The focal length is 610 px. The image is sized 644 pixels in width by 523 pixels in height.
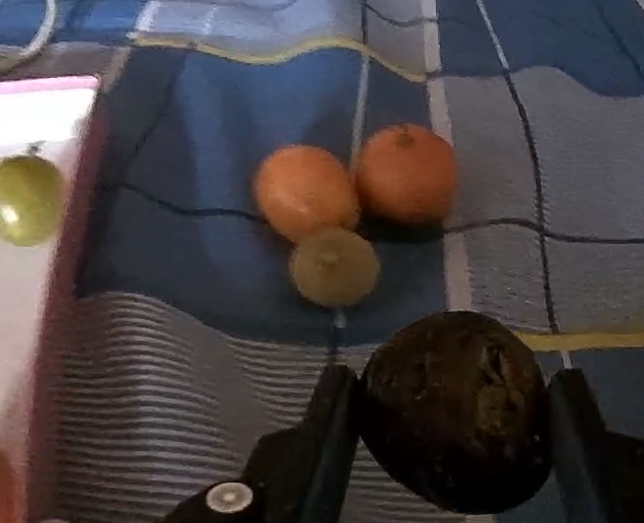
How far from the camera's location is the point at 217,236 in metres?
0.22

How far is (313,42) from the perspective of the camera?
0.956 ft

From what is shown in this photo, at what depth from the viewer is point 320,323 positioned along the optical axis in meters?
0.20

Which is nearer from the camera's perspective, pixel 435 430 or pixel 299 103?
pixel 435 430

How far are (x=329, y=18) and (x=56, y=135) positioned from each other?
0.488 ft

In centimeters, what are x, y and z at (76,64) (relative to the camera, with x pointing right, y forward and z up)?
(-13.4, 29.0, 9.9)

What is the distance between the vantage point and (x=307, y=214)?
20.7 cm

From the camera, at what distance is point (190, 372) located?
0.591 ft

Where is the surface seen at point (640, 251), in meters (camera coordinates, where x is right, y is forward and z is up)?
(0.128, 0.221, 0.003)

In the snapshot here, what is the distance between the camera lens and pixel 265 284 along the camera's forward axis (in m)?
0.21

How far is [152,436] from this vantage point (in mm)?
163

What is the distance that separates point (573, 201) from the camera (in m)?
0.23

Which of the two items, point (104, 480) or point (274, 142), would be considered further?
point (274, 142)

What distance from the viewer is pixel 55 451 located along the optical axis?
0.521ft

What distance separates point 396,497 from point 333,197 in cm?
10.2

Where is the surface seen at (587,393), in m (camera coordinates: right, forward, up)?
(0.048, 0.103, -0.025)

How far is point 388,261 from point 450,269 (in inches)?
0.89

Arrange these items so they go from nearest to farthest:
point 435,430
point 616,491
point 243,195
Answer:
point 616,491, point 435,430, point 243,195

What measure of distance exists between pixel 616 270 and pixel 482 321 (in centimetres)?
12.2

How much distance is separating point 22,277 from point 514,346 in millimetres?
171

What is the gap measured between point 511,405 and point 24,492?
0.12m

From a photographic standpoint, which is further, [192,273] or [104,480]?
[192,273]

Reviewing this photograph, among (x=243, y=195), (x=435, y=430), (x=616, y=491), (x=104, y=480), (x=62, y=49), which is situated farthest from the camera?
(x=62, y=49)
